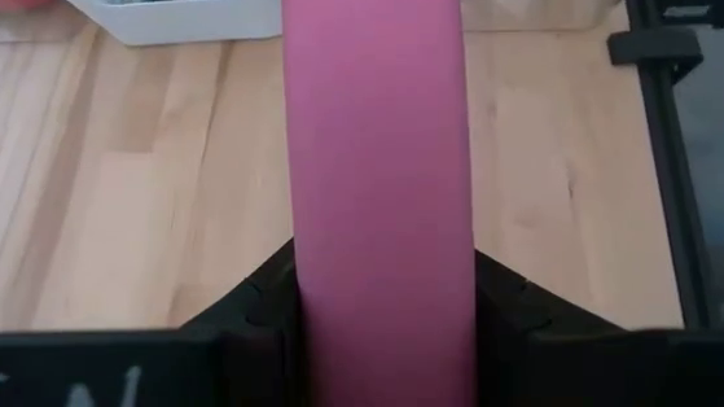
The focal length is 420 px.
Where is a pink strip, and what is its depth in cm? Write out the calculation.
Location: (376, 91)
Opposite edges: (292, 177), (469, 169)
Apparent size = √((469 − 292)² + (177 − 169)²) = 177 px
Actual size ≈ 3.0 cm
Distance from the camera = focal length × actual size / apparent size = 420 × 3.0 / 177 = 7.1 cm
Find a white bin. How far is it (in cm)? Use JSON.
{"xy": [232, 12], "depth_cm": 34.0}
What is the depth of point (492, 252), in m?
0.284
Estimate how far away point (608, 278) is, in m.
0.268
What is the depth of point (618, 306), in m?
0.261
